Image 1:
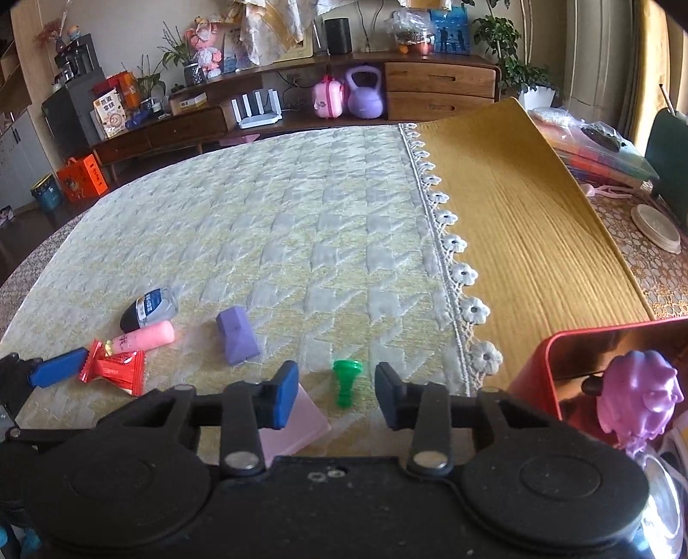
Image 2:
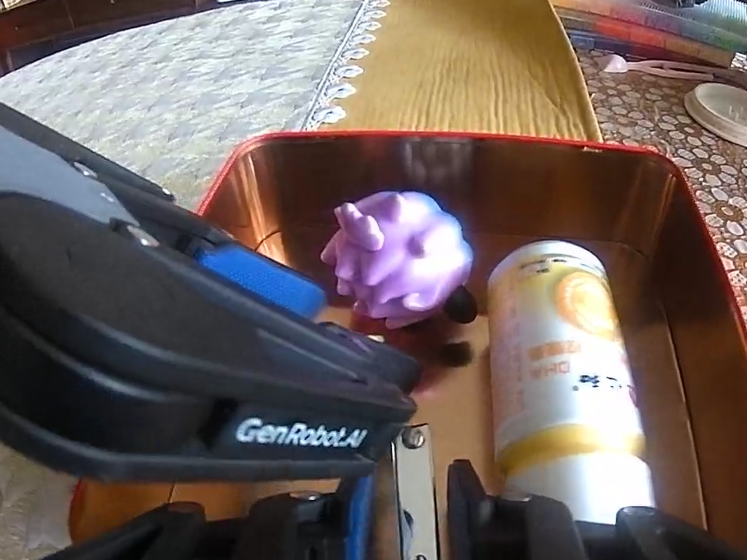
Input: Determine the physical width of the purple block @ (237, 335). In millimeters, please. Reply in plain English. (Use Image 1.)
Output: 20 millimeters wide.
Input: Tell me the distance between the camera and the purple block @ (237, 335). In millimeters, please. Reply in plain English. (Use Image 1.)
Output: Roughly 191 millimeters from the viewpoint.
